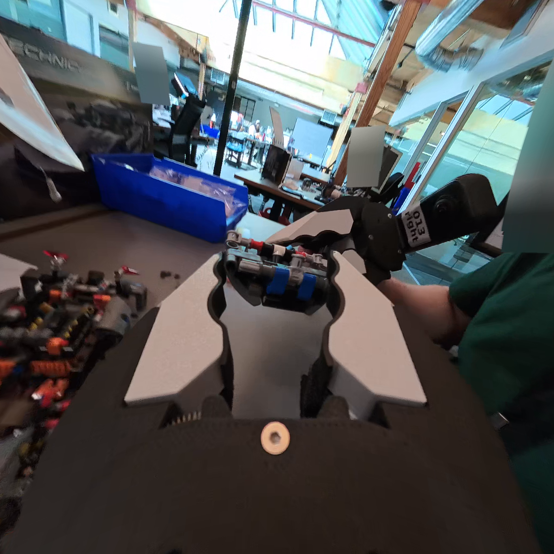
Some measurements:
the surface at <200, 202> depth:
0.476 m
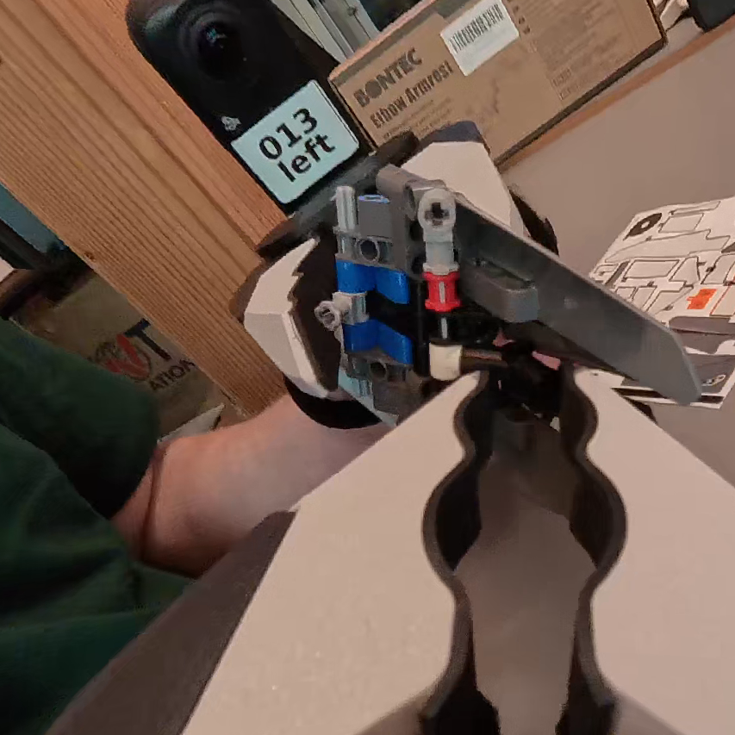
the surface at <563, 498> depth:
0.147 m
